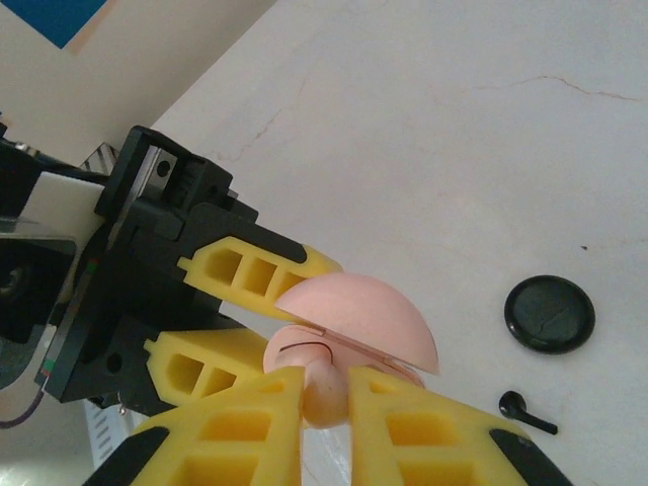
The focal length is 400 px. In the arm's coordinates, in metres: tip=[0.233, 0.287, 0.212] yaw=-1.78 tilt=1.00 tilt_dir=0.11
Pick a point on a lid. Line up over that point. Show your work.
Lid: pixel (358, 309)
Going straight down, the gripper lands at: (327, 385)
Gap right in the picture ≈ 0.008 m
Gap up in the picture ≈ 0.018 m
Picture right, in the arm's axes = (cos(yaw), sin(yaw)) = (cos(-1.78), sin(-1.78)) = (-0.208, -0.978)
Picture up, in the arm's axes = (-sin(yaw), cos(yaw)) = (0.978, -0.208)
Move = gap right · picture right + gap up · picture up = 0.008 · (-0.208, -0.978) + 0.018 · (0.978, -0.208) = (0.016, -0.012) m
New position = tip + move = (0.233, 0.287) + (0.016, -0.012) = (0.249, 0.275) m
Length of the move = √(0.016² + (-0.012)²) = 0.02000 m
Already lined up (within 0.02 m)? 0.02000 ≥ 0.02, so no
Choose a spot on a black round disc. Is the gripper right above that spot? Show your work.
Black round disc: pixel (550, 318)
Going straight down, the gripper lands at: (327, 385)
Gap right in the picture ≈ 0.061 m
Gap up in the picture ≈ 0.055 m
Picture right, in the arm's axes = (cos(yaw), sin(yaw)) = (cos(-1.78), sin(-1.78)) = (-0.208, -0.978)
Picture up, in the arm's axes = (-sin(yaw), cos(yaw)) = (0.978, -0.208)
Move = gap right · picture right + gap up · picture up = 0.061 · (-0.208, -0.978) + 0.055 · (0.978, -0.208) = (0.041, -0.071) m
New position = tip + move = (0.233, 0.287) + (0.041, -0.071) = (0.274, 0.216) m
Length of the move = √(0.041² + (-0.071)²) = 0.082 m
Lined up (within 0.02 m)? 0.082 ≥ 0.02, so no
